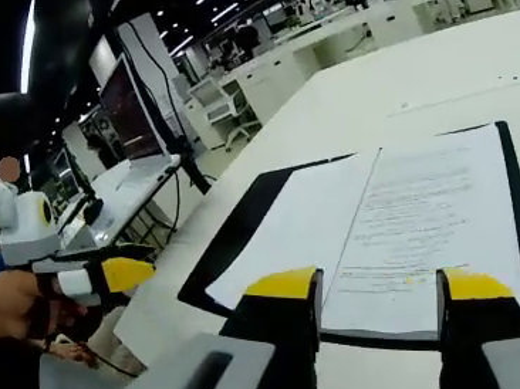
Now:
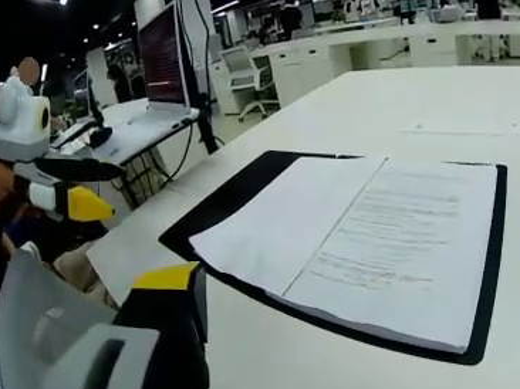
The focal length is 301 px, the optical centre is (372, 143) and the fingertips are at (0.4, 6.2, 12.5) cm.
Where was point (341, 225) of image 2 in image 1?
[355, 231]
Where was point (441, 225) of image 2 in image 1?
[458, 202]
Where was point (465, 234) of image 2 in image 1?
[486, 205]
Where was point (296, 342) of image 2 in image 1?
[345, 370]
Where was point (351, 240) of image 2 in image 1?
[370, 245]
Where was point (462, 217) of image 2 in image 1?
[477, 188]
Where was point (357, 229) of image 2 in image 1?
[372, 231]
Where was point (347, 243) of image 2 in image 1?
[366, 249]
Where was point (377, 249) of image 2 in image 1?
[399, 247]
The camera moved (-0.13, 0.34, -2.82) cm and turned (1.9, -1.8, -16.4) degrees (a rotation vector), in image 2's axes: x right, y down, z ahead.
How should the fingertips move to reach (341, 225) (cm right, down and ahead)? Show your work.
In image 1: (355, 231)
Lens distortion: small
Corrected for the turn = (355, 231) rotated by (-1.9, 1.8, 16.4) degrees = (338, 234)
Disparity in y = 234 − 225 = 9 px, too small to triangulate
Depth ≈ 36.7 cm
Right of the camera ≈ -3.9 cm
Down from the camera ≈ 10.3 cm
Offset = (right, down, depth) − fingertips = (-3.9, 10.3, 36.7) − (0.4, 6.2, 12.5) = (-4.3, 4.1, 24.2) cm
Between the fingers? no
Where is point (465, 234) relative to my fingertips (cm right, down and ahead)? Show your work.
In image 1: (486, 205)
Lens distortion: too large to triangulate
Depth ≈ 31.4 cm
Right of the camera ≈ 10.3 cm
Down from the camera ≈ 10.2 cm
Offset = (right, down, depth) − fingertips = (10.3, 10.2, 31.4) − (0.4, 6.2, 12.5) = (9.9, 4.0, 18.9) cm
Between the fingers? no
